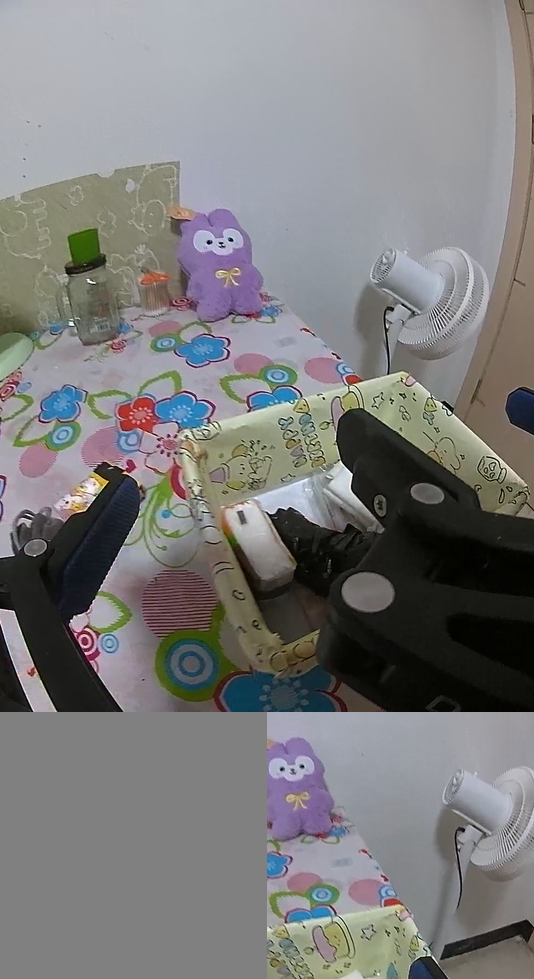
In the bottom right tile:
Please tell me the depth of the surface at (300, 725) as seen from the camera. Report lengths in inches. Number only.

24.4

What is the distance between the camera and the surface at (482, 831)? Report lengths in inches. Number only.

29.0

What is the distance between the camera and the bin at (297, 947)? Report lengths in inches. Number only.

9.0

